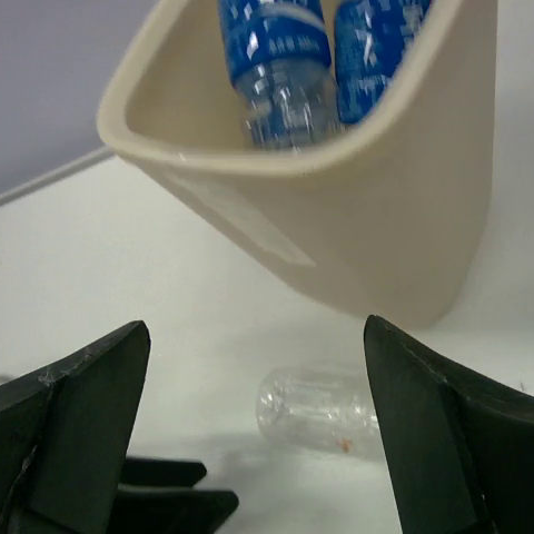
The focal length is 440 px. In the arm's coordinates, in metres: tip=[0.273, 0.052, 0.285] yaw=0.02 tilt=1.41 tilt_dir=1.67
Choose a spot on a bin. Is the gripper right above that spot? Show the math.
Bin: at (381, 221)
Where the gripper would land: (414, 437)
Gap right in the picture ≈ 0.035 m, after correcting for the viewing angle (in raw pixels, the point is left of the landing spot)
Gap up in the picture ≈ 0.076 m
Picture right, in the arm's axes = (cos(yaw), sin(yaw)) = (cos(0.02), sin(0.02)) = (1.000, 0.020)
Picture up, in the arm's axes = (-sin(yaw), cos(yaw)) = (-0.020, 1.000)
Move = gap right × picture right + gap up × picture up = 0.035 × (1.000, 0.020) + 0.076 × (-0.020, 1.000) = (0.033, 0.077) m
Target = tip + move = (0.273, 0.052) + (0.033, 0.077) = (0.306, 0.129) m
Length of the move = √(0.033² + 0.077²) = 0.084 m
Lined up (within 0.02 m)? 0.084 ≥ 0.02, so no
